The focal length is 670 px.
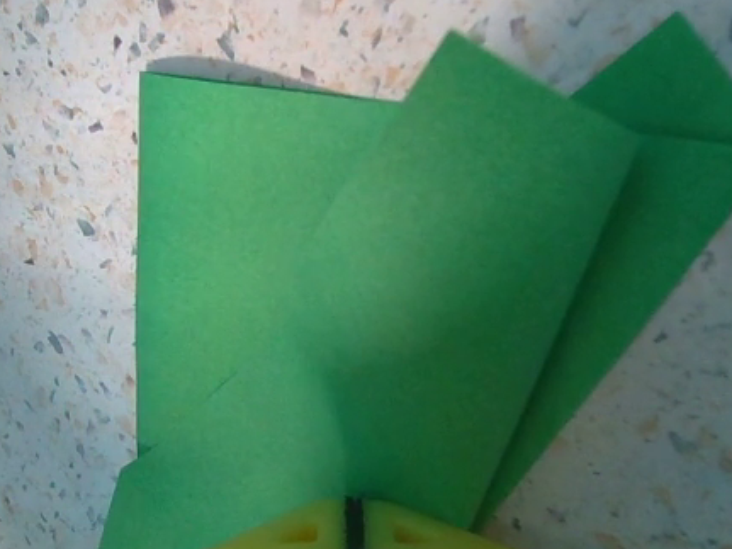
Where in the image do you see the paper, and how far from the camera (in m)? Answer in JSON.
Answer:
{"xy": [382, 282], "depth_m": 0.080}

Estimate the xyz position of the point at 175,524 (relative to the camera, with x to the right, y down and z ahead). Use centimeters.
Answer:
(-3.3, 4.3, 11.3)

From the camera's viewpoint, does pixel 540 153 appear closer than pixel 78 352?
Yes

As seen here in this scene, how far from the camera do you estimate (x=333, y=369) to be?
0.088 meters

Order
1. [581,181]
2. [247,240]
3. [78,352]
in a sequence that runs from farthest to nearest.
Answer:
[78,352] → [247,240] → [581,181]

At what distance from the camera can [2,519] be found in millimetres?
152

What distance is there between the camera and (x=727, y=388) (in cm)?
6.5

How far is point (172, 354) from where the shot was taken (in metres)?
0.106

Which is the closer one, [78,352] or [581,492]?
[581,492]

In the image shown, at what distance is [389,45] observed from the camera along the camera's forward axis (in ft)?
0.252

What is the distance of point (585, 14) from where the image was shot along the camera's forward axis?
65 mm

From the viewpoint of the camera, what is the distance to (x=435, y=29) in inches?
2.89

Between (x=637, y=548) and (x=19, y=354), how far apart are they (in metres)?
0.118

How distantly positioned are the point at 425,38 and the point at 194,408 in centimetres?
6.6

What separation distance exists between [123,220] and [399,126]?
5.3cm

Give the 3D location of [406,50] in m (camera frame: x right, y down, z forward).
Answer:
(0.005, -0.025, 0.076)

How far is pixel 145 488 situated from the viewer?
4.57 inches

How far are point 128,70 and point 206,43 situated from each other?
0.055 feet
